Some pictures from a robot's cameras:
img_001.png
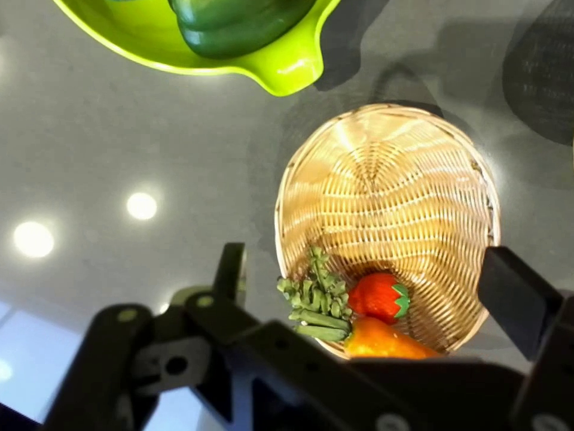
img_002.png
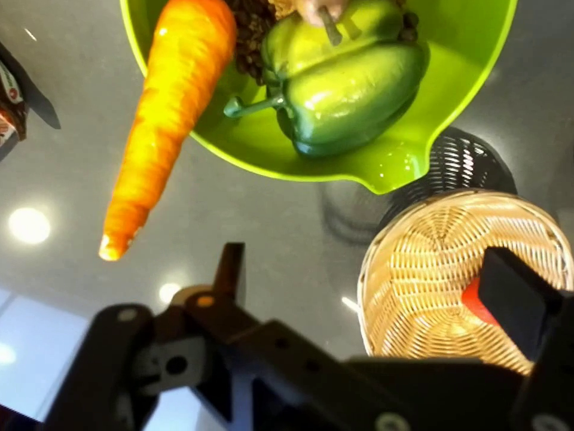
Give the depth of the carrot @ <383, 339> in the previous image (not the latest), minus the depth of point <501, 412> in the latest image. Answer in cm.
25.2 centimetres
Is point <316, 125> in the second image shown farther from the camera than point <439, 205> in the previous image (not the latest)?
no
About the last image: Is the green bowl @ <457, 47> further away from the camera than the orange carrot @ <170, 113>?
yes
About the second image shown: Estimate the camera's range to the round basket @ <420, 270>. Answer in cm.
38.6 centimetres
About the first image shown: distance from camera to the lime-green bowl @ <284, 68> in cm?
25.0 centimetres
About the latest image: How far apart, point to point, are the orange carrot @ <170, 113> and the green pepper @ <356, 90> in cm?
9.2 centimetres
